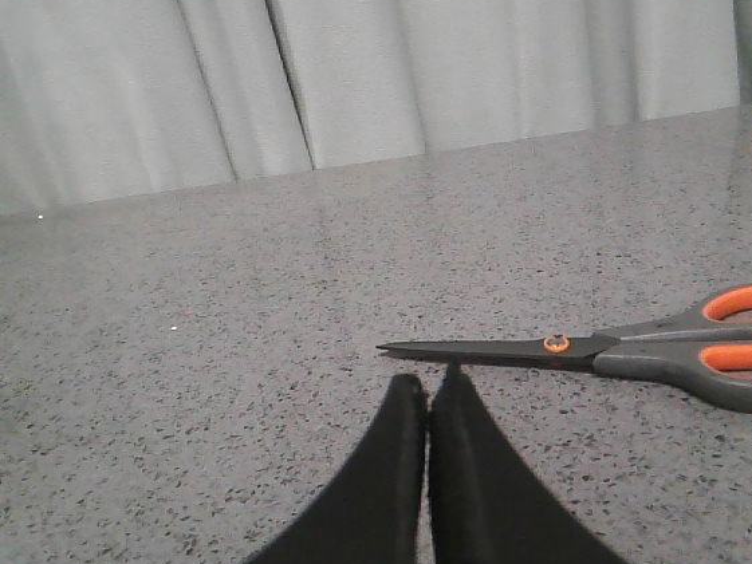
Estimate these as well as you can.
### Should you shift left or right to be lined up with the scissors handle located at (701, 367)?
Right.

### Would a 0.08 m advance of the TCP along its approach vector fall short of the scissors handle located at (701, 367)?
Yes.

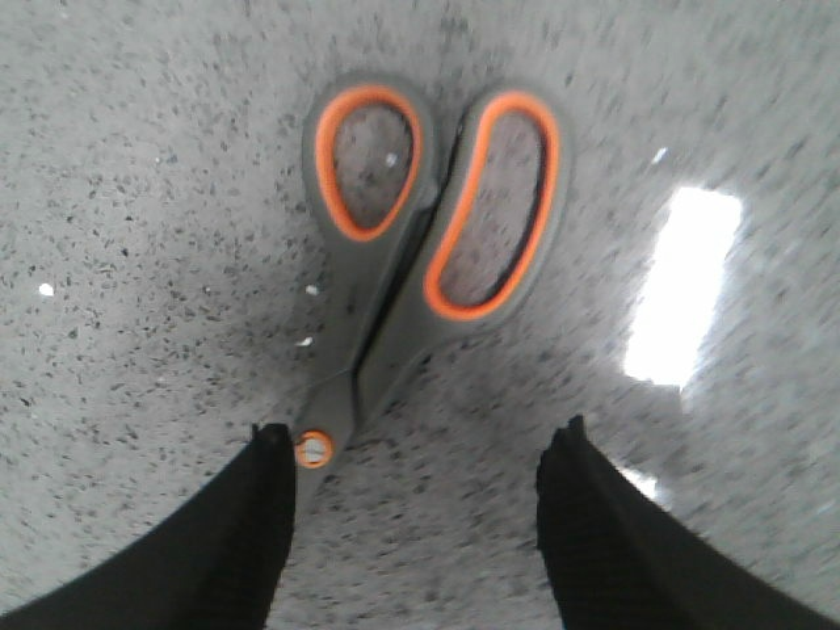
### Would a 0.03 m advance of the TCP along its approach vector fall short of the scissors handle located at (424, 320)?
Yes.

